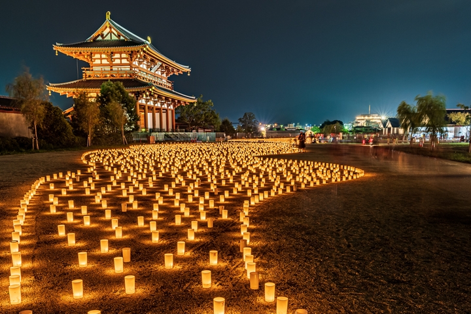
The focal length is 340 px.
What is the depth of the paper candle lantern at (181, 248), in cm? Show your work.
Endpoints: (181, 241), (181, 255)
True span ≈ 18.1 cm
Span in the image = 255 − 241 = 14 px
Distance from the camera = focal length × true span ÷ span in the image = 340 × 18.1 ÷ 14 = 439.6 cm
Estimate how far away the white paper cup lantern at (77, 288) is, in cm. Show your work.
Endpoints: (76, 279), (78, 298)
True span ≈ 18.3 cm
Span in the image = √((78 − 76)² + (298 − 279)²) = 19 px
Distance from the camera = focal length × true span ÷ span in the image = 340 × 18.3 ÷ 19 = 327.5 cm
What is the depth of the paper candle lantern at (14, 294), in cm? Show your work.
Endpoints: (14, 284), (15, 304)
True span ≈ 18.2 cm
Span in the image = √((15 − 14)² + (304 − 284)²) = 20 px
Distance from the camera = focal length × true span ÷ span in the image = 340 × 18.2 ÷ 20 = 309.4 cm
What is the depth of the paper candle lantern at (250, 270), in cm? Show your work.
Endpoints: (249, 262), (249, 278)
True span ≈ 17.8 cm
Span in the image = 278 − 262 = 16 px
Distance from the camera = focal length × true span ÷ span in the image = 340 × 17.8 ÷ 16 = 378.2 cm
